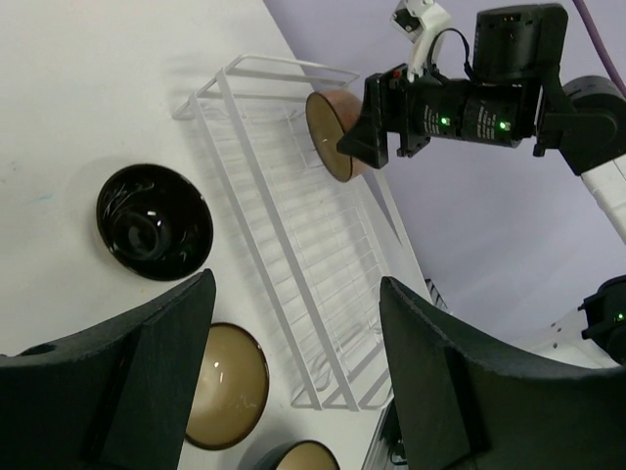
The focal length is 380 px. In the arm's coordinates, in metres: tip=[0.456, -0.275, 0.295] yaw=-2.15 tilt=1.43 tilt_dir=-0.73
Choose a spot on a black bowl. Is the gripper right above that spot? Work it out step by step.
Black bowl: at (155, 224)
Spot straight below the gripper: (69, 361)
Gap right in the image: about 0.036 m
Gap up in the image: about 0.140 m
Image right, in the arm's axes = (cos(yaw), sin(yaw)) = (cos(-2.15), sin(-2.15)) = (-0.547, -0.837)
Image up, in the arm's axes = (-sin(yaw), cos(yaw)) = (0.837, -0.547)
Move = gap right * image right + gap up * image up = 0.036 * (-0.547, -0.837) + 0.140 * (0.837, -0.547) = (0.097, -0.107) m
Target = tip + move = (0.456, -0.275) + (0.097, -0.107) = (0.553, -0.382) m
Distance to move = sqrt(0.097^2 + (-0.107)^2) = 0.144 m
Lined up (within 0.02 m)? 0.144 >= 0.02, so no
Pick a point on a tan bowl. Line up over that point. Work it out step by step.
Tan bowl: at (233, 381)
Spot straight below the gripper: (69, 361)
Gap right in the image: about 0.154 m
Gap up in the image: about -0.001 m
Image right, in the arm's axes = (cos(yaw), sin(yaw)) = (cos(-2.15), sin(-2.15)) = (-0.547, -0.837)
Image up, in the arm's axes = (-sin(yaw), cos(yaw)) = (0.837, -0.547)
Move = gap right * image right + gap up * image up = 0.154 * (-0.547, -0.837) + (-0.001) * (0.837, -0.547) = (-0.085, -0.128) m
Target = tip + move = (0.456, -0.275) + (-0.085, -0.128) = (0.371, -0.403) m
Distance to move = sqrt((-0.085)^2 + (-0.128)^2) = 0.154 m
Lined up to begin with (within 0.02 m)? 0.154 >= 0.02, so no
